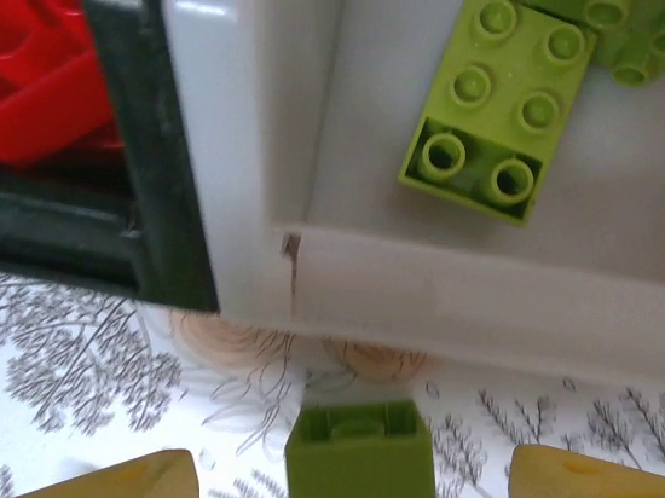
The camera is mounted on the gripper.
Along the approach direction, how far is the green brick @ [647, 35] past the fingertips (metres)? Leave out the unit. 0.050
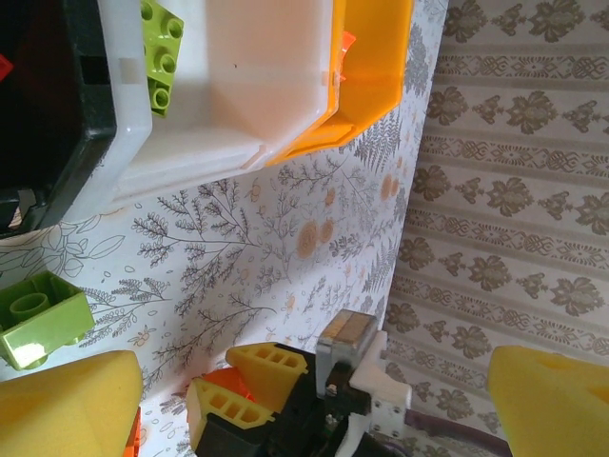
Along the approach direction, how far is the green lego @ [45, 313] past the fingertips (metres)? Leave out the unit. 0.046
